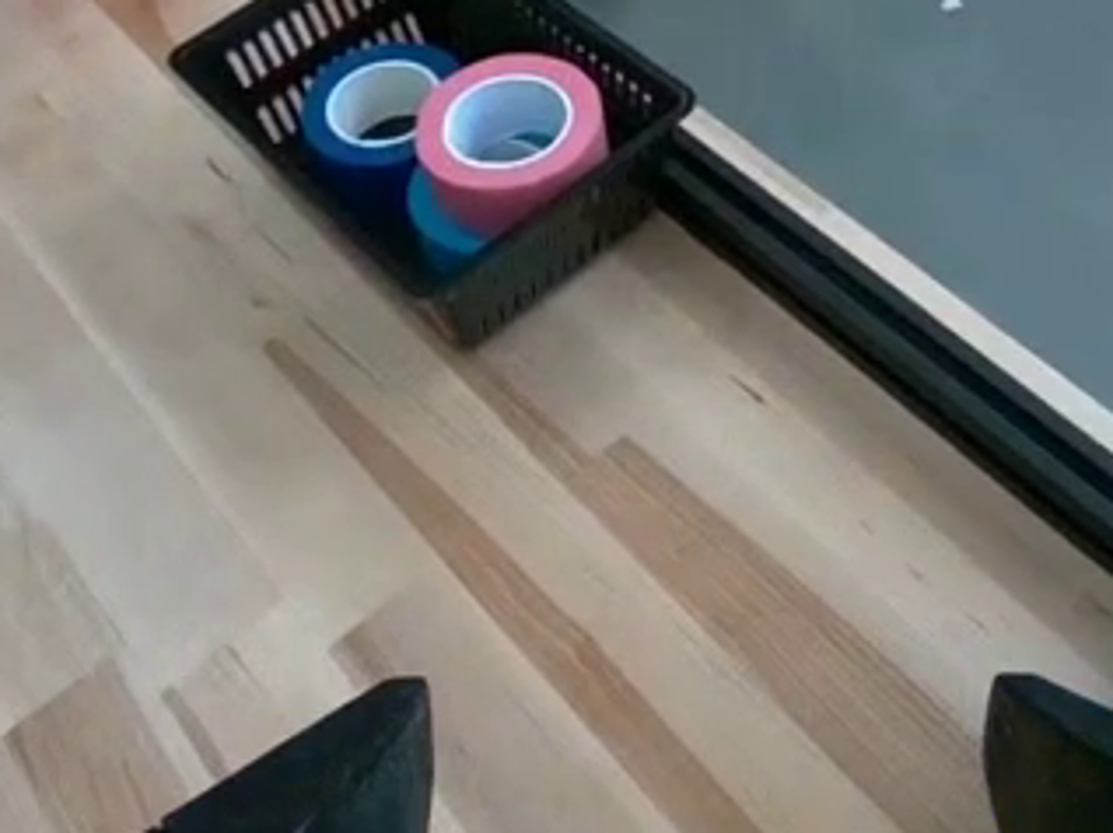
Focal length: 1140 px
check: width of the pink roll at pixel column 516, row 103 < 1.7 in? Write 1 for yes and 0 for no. 0
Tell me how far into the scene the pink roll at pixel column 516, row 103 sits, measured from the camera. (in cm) 37.7
